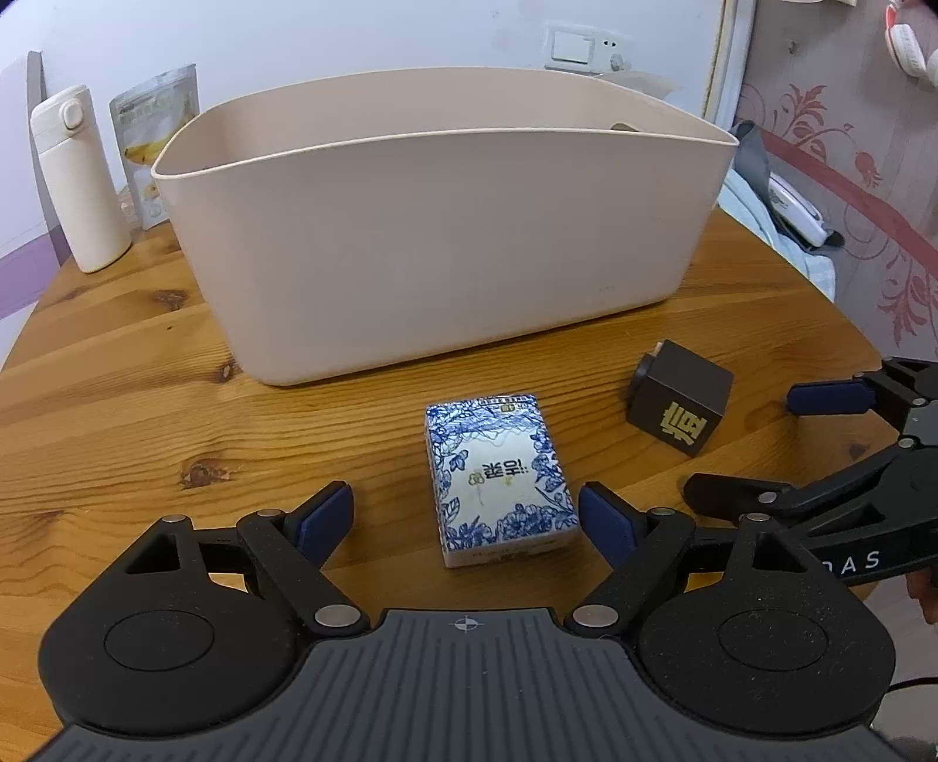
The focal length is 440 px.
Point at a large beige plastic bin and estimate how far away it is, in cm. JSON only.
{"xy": [379, 218], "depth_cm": 14.2}
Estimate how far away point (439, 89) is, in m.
0.28
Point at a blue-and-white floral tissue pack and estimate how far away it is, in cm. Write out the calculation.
Location: (503, 496)
Edge pixels: (434, 487), (560, 468)
Span in the image = √((560 - 434)² + (487 - 468)²) = 127 px
Actual span ≈ 4.7 cm
Distance = focal length × actual span / span in the image = 440 × 4.7 / 127 = 16.3 cm
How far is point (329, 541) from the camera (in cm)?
11.7
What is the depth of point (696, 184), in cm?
17.9
